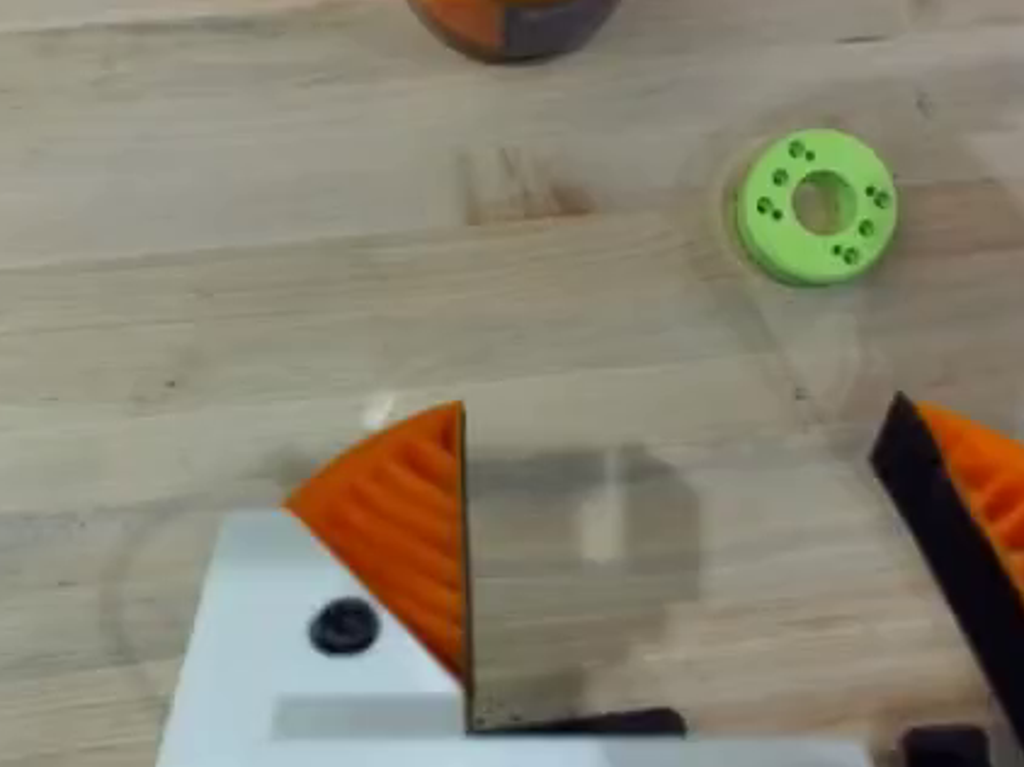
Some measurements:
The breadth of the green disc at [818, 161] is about 9 cm.
